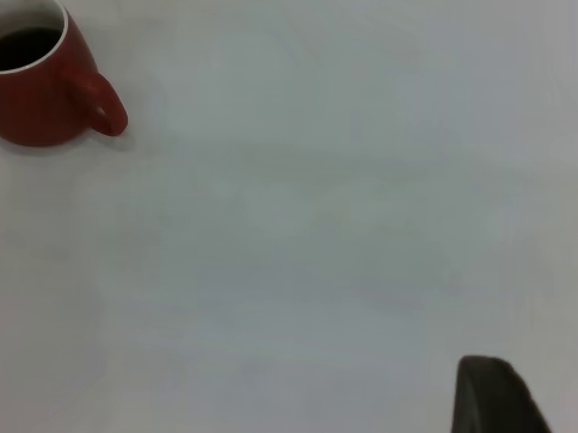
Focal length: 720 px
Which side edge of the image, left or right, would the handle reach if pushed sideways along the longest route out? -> Right
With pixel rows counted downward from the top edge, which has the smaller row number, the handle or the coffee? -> The coffee
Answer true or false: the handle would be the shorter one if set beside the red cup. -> True
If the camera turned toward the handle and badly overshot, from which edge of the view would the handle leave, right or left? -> Right
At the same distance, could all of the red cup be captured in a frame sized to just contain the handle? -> No
